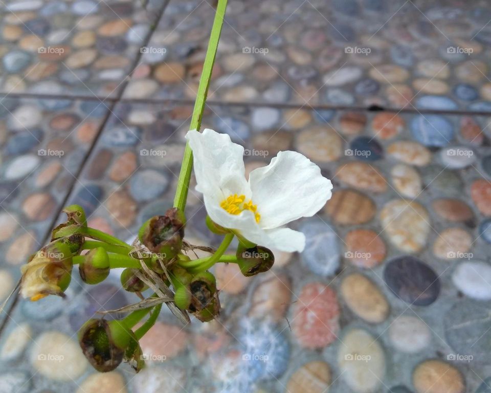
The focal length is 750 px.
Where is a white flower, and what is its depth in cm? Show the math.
Position in the image: (259, 193)
Opposite edges: (186, 137), (312, 215)
Apparent span = √((312 - 186)² + (215 - 137)²) = 148 px
Actual span ≈ 4.3 cm
Depth = focal length · actual span / apparent span = 750 · 4.3 / 148 = 21.8 cm
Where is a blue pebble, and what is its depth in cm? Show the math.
Position in the image: (320, 248)
Opposite edges: (314, 219), (327, 276)
Apparent span = √((327 - 314)² + (276 - 219)²) = 58 px
Actual span ≈ 2.6 cm
Depth = focal length · actual span / apparent span = 750 · 2.6 / 58 = 33.6 cm
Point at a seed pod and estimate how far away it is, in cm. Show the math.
Position in the image: (254, 260)
Opposite edges: (237, 259), (274, 260)
Apparent span = √((274 - 237)² + (260 - 259)²) = 37 px
Actual span ≈ 1.0 cm
Depth = focal length · actual span / apparent span = 750 · 1.0 / 37 = 20.3 cm
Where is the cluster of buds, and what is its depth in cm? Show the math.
Position in the image: (135, 277)
Opposite edges: (21, 287), (270, 266)
Apparent span = √((270 - 21)² + (287 - 266)²) = 250 px
Actual span ≈ 6.7 cm
Depth = focal length · actual span / apparent span = 750 · 6.7 / 250 = 20.1 cm
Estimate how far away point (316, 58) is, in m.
0.430
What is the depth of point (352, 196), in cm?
35.3
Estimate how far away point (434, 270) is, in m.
0.325
